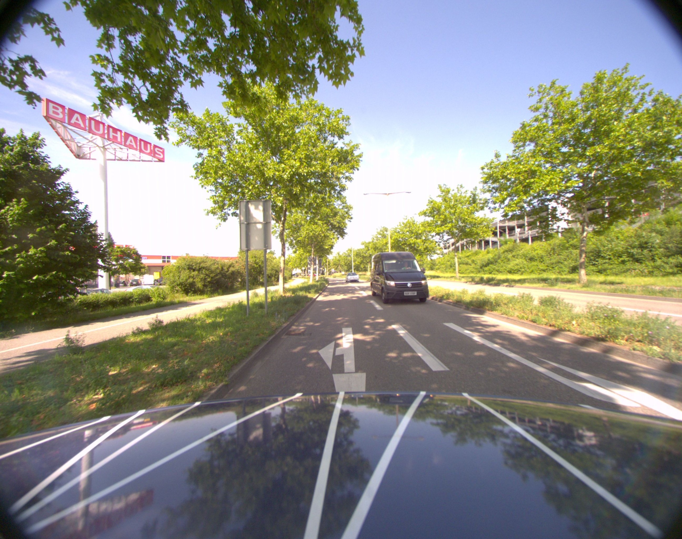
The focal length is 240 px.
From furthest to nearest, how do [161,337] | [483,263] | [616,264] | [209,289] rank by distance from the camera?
1. [483,263]
2. [616,264]
3. [209,289]
4. [161,337]

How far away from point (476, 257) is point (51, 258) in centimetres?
6315

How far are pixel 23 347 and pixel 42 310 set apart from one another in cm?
186

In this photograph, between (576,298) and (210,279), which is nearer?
(576,298)

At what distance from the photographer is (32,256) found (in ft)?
26.1

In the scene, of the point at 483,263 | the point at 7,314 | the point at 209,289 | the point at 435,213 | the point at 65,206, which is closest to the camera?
the point at 7,314

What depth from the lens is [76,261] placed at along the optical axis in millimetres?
8916

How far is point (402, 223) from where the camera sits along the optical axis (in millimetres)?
46783

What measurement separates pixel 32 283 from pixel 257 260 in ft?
76.0

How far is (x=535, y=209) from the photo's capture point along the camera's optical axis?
1802cm

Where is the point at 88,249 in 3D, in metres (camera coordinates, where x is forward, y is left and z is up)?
(9.00, 9.53, 0.87)

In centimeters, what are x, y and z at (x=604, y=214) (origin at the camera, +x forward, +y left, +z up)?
(1496, -1637, 361)

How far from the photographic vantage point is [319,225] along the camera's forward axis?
25079mm

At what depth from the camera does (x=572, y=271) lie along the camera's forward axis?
2622cm

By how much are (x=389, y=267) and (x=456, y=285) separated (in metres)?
11.6

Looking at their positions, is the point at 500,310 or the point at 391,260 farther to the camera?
the point at 391,260

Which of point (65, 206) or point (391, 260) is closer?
point (65, 206)

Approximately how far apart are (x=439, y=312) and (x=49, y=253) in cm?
1371

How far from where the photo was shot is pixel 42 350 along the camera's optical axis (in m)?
5.86

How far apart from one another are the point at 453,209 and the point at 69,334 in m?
31.2

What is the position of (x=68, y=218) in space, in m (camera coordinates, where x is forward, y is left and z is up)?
(7.99, 9.14, 1.81)

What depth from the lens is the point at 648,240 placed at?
21615 mm

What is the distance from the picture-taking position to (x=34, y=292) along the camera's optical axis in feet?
24.4
